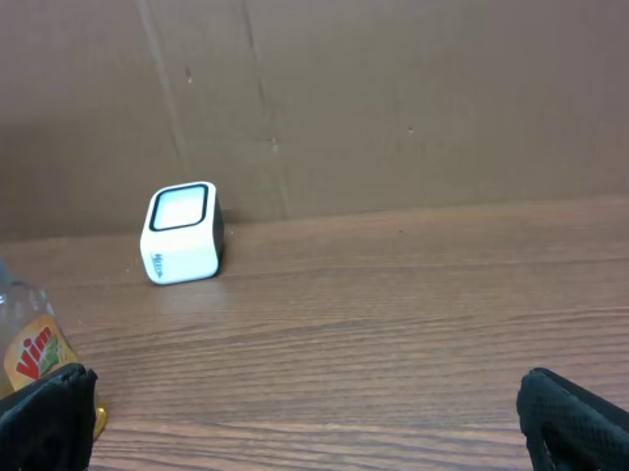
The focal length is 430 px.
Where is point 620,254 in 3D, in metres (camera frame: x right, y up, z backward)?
(0.321, -0.020, -0.440)

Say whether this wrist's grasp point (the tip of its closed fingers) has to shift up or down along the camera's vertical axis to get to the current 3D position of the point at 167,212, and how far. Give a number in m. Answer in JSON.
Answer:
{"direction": "up", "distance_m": 0.063}

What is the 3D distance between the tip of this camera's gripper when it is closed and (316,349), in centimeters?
29.3

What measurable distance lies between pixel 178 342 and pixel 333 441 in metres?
0.198

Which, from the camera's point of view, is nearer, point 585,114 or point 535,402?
point 535,402

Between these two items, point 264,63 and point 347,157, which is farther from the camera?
point 347,157

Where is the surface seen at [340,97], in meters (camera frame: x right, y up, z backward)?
(0.034, 0.185, -0.567)

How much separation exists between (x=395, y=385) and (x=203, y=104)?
1.513ft

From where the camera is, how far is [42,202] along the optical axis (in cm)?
71.8

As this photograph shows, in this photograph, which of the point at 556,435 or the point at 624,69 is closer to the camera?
the point at 556,435

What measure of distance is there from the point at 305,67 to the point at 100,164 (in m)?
0.362

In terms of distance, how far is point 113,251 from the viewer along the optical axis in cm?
64.8

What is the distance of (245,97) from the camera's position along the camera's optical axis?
58.7cm

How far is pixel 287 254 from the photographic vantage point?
1.812ft

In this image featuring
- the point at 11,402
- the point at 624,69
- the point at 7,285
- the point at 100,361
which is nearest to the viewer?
the point at 11,402

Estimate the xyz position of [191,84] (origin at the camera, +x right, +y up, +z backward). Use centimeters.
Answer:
(-17.1, 21.1, -59.0)

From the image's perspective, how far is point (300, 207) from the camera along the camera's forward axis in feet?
2.121

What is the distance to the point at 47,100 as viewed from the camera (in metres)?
0.636

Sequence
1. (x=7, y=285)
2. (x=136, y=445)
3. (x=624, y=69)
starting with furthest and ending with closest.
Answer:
(x=624, y=69), (x=136, y=445), (x=7, y=285)

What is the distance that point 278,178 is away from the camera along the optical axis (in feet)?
2.072

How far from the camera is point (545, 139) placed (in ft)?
1.801

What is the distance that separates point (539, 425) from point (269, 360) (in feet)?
1.018

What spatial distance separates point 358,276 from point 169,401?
0.753 feet

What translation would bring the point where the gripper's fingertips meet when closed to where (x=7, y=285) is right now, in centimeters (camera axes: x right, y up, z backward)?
(-19.8, 0.2, -17.8)

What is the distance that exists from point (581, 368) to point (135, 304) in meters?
0.448

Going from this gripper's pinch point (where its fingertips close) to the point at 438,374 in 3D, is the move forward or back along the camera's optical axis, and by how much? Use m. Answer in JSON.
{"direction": "forward", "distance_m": 0.237}

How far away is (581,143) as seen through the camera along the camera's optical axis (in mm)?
544
